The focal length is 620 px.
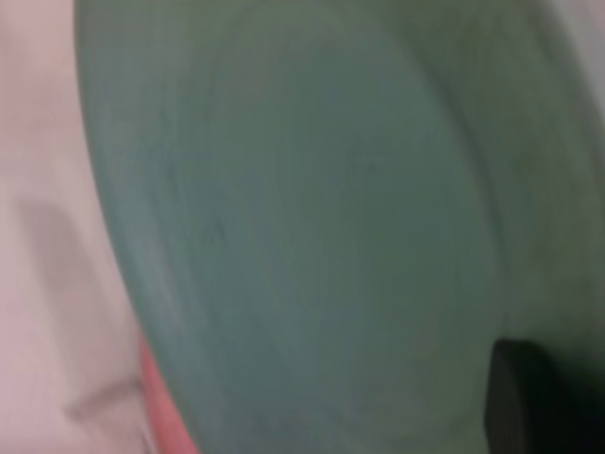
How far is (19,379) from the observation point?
34.7cm

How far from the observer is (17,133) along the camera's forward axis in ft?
1.260

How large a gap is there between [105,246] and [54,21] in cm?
15.7

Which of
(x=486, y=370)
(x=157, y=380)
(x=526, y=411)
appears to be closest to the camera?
(x=526, y=411)

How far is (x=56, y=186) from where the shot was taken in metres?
0.387

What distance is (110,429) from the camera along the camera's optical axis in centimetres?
36.5

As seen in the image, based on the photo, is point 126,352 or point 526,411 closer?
point 526,411

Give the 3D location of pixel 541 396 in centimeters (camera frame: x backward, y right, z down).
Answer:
(-10.0, 3.8, 2.7)

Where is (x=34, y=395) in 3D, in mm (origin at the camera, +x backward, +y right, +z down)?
(-348, -149, 94)

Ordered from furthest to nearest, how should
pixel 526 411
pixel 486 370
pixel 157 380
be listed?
pixel 157 380, pixel 486 370, pixel 526 411

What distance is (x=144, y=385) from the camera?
0.379m

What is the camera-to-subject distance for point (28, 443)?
1.116 feet

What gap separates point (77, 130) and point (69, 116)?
10 millimetres

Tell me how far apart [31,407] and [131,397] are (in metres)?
0.056

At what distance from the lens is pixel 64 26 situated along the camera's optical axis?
420mm

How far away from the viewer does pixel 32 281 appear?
0.364m

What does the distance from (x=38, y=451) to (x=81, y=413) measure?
0.029 meters

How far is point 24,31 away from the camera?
40.5 cm

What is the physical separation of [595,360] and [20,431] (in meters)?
0.321

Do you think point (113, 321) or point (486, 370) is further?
point (113, 321)

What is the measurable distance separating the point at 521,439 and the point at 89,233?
342 millimetres

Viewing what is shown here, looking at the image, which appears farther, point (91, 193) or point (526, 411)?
point (91, 193)

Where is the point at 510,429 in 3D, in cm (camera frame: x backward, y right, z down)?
(-10.6, 3.5, 3.4)
